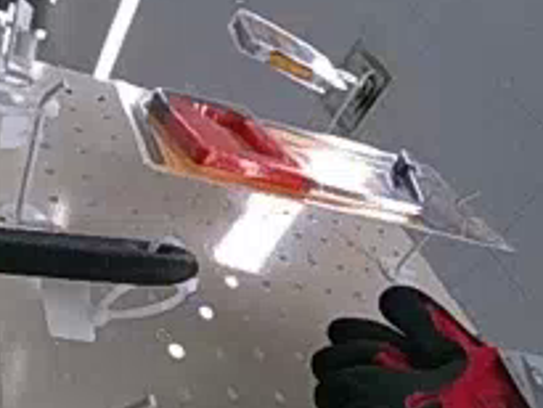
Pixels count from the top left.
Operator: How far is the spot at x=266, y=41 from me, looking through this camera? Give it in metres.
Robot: about 0.500m
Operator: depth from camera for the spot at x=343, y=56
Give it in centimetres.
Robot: about 207.7cm
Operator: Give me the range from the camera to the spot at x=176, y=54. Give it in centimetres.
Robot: about 299.0cm
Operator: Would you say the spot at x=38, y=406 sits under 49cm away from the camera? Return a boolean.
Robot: true
